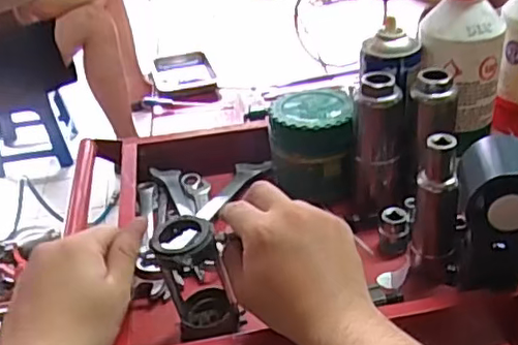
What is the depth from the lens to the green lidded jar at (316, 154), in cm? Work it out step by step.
Edges: (320, 88), (320, 206)
Physical span across the view ~ 13.2 cm
Span in pixels = 206 - 88 = 118 px
Focal length ~ 620 px
Depth = focal length * physical span / span in pixels = 620 * 13.2 / 118 = 69.4 cm
